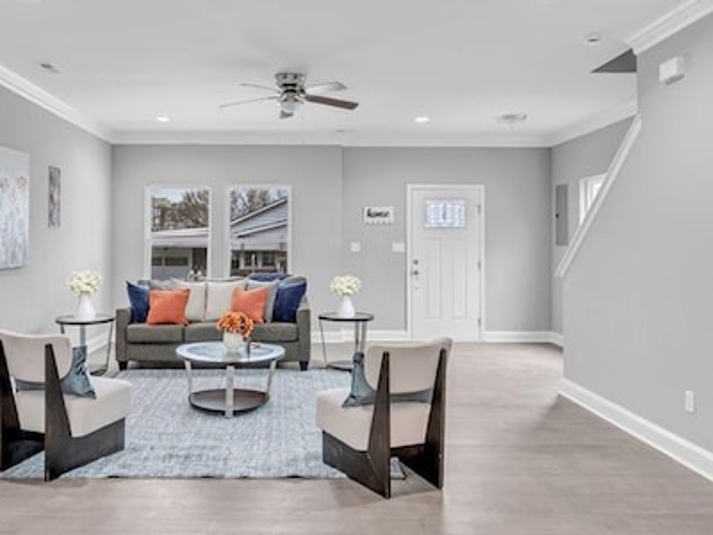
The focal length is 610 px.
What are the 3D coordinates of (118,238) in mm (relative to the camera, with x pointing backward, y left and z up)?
(-7716, 3107, 383)

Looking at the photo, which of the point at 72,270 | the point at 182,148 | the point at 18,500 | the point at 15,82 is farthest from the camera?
the point at 182,148

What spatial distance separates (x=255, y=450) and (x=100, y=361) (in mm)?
3320

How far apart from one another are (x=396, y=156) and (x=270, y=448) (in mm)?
5204

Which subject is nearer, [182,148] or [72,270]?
[72,270]

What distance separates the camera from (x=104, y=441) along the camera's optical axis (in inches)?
138

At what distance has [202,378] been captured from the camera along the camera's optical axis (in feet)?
18.7

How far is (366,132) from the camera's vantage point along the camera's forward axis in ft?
25.8

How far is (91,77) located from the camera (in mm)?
4954

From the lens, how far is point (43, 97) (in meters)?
5.40

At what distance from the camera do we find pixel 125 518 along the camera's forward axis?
280cm

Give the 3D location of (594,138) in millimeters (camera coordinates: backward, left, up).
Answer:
(-7236, -2654, 1469)

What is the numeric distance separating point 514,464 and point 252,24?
3102 millimetres

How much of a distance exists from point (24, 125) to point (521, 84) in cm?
442

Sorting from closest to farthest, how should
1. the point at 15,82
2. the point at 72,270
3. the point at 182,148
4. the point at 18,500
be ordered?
1. the point at 18,500
2. the point at 15,82
3. the point at 72,270
4. the point at 182,148

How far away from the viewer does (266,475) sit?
11.0 feet

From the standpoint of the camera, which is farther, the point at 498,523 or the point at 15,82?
the point at 15,82

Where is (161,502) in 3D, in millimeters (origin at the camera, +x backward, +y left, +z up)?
(-2988, 966, -1154)

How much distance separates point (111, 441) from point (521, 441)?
2.60 m

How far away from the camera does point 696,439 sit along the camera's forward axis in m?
3.79

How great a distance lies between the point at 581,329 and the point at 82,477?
12.7 feet

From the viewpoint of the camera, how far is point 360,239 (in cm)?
816

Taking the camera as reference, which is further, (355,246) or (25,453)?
(355,246)
